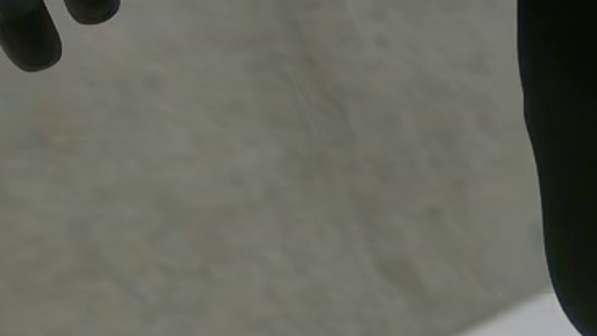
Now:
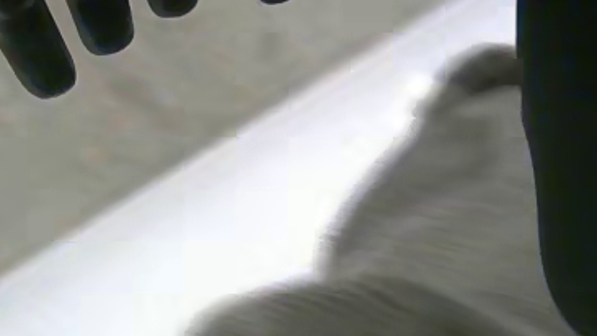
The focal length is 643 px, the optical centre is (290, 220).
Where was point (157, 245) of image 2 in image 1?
out of view
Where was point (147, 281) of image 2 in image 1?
out of view
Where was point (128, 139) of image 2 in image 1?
[388, 319]
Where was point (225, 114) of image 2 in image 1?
[485, 302]
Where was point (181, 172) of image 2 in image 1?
out of view
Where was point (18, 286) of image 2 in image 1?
out of view
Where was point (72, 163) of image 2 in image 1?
out of view
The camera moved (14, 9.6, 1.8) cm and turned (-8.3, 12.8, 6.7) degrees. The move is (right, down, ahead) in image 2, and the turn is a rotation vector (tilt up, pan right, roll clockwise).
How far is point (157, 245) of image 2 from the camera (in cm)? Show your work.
In image 1: out of view, so can't triangulate
Depth by eye ≈ 61.4 cm
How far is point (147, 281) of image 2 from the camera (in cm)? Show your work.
In image 1: out of view, so can't triangulate
Depth by eye ≈ 56.4 cm
